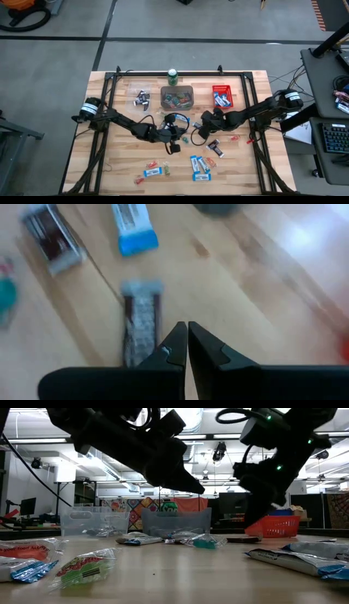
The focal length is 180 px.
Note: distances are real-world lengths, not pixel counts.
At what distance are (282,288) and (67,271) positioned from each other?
0.182 metres

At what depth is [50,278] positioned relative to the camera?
14.4cm

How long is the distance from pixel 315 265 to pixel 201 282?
10.7cm

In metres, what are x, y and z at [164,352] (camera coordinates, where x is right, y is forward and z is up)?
(-0.003, 0.066, -0.020)

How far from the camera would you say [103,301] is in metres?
0.141

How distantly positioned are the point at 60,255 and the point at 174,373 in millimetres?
147

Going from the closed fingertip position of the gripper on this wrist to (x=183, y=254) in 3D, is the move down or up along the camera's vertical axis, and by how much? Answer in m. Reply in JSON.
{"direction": "up", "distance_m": 0.059}

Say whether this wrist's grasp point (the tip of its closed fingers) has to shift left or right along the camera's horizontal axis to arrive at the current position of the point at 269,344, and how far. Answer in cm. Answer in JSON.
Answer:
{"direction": "right", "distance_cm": 6.5}

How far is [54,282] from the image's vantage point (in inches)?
5.65

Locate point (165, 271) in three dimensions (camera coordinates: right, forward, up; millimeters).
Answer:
(-6, 151, 24)

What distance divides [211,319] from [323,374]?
107mm

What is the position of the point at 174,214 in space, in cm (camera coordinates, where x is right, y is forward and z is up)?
(0.1, 16.5, 8.0)

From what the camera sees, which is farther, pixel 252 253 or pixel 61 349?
pixel 252 253

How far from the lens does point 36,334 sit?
0.133 m

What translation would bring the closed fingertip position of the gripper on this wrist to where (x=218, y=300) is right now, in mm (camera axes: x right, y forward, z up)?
(26, 37, 18)

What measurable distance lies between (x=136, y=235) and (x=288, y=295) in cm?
13.8

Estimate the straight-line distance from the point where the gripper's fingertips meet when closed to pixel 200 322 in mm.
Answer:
33

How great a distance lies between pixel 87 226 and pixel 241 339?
16.4 centimetres

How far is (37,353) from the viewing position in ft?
0.424

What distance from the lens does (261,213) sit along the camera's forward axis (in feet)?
0.558

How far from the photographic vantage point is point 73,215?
0.160m

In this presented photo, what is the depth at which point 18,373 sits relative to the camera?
0.125 metres

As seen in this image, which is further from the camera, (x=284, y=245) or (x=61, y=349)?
(x=284, y=245)

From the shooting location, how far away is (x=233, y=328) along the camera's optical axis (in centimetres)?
14.0
